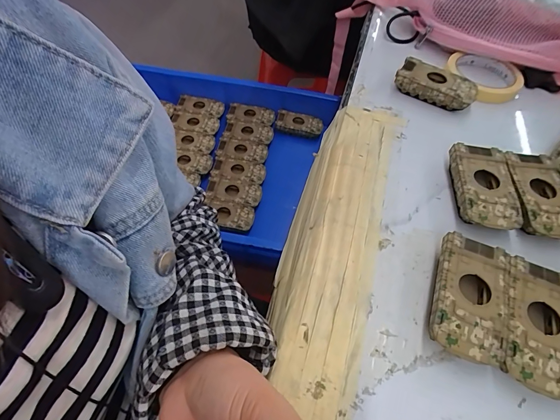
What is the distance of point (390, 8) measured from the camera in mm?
557

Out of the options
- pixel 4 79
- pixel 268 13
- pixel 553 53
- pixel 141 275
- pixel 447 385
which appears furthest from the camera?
pixel 268 13

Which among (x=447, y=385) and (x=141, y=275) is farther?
(x=447, y=385)

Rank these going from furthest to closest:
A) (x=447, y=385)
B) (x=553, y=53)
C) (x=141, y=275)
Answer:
(x=553, y=53), (x=447, y=385), (x=141, y=275)

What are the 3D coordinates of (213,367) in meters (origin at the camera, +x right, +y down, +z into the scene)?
(-0.036, 0.087, 0.183)

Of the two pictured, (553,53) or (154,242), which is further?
(553,53)

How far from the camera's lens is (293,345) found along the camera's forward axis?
0.243 metres

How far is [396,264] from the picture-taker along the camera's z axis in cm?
28.8

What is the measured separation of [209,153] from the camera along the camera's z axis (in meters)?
0.646

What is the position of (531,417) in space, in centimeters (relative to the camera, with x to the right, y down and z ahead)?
(17.2, 14.2, 22.7)

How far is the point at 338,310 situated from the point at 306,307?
2.4 cm

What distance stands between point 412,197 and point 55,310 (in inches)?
11.91

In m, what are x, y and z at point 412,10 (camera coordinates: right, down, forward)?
(0.203, -0.305, 0.507)

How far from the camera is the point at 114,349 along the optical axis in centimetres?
20.0

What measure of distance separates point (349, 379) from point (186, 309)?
0.408ft

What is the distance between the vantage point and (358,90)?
428mm

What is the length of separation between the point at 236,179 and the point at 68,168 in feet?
1.479

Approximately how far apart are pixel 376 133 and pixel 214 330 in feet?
0.940

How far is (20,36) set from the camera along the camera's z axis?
0.142 metres

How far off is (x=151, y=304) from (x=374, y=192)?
22.4 centimetres

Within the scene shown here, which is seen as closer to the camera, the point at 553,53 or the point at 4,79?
the point at 4,79

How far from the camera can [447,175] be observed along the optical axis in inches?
13.80

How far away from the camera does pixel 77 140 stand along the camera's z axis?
6.24 inches
